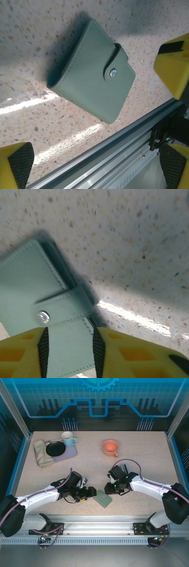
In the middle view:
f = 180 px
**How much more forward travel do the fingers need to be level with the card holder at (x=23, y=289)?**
0.051 m.

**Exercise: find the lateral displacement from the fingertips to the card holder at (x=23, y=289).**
0.036 m left.

